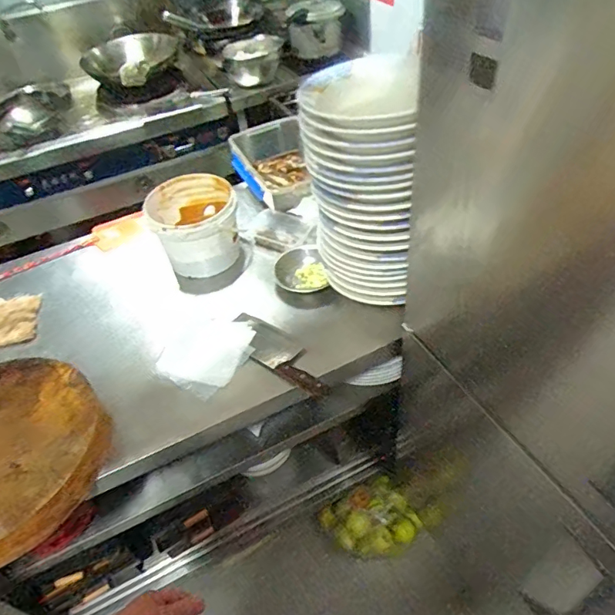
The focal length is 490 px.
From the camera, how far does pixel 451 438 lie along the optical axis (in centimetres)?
143.4

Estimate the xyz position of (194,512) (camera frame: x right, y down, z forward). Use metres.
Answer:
(-0.286, 0.521, 1.230)

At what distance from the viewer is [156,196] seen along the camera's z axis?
1213 mm

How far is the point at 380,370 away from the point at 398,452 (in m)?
0.392

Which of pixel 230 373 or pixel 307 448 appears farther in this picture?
pixel 307 448

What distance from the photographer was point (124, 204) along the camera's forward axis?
2185 mm

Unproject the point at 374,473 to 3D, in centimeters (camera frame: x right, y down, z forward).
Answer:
(20.0, 49.3, 144.2)

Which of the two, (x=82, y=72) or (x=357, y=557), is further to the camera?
(x=82, y=72)

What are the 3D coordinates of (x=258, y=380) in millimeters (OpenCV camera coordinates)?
(-101, 151, 1005)

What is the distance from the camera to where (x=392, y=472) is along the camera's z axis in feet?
4.747

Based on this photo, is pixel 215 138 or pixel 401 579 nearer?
pixel 401 579

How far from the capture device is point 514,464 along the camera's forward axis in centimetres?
137.9

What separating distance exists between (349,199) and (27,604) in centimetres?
114.7

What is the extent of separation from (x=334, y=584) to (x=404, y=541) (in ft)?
0.782

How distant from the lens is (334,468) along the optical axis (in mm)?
1420

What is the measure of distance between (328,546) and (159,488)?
559 millimetres

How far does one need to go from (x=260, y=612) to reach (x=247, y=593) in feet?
0.215

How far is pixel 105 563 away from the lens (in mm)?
1173

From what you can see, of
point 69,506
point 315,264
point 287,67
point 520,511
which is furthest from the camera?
point 287,67

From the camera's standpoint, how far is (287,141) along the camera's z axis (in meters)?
1.606

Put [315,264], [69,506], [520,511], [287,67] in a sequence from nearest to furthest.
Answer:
[69,506], [315,264], [520,511], [287,67]

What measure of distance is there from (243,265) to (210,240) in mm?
130

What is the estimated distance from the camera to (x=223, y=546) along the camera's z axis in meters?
1.350
